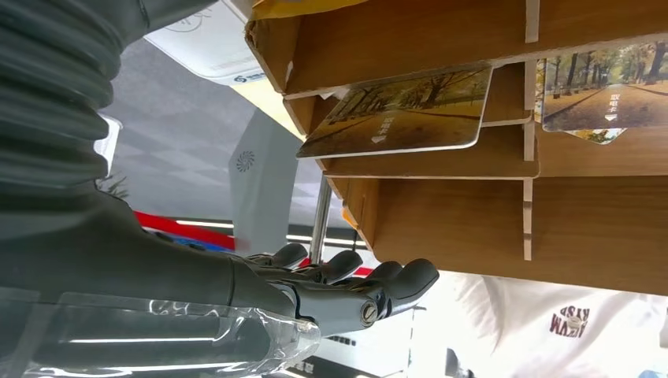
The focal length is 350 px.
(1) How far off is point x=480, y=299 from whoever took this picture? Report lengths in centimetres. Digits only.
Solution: 70.7
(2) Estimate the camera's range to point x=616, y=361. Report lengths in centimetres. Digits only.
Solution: 66.0
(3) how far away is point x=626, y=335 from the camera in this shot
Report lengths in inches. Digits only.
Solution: 26.0
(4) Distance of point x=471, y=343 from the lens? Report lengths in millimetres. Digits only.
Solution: 708
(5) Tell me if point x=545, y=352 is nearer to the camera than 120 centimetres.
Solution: yep
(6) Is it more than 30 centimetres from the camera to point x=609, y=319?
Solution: yep
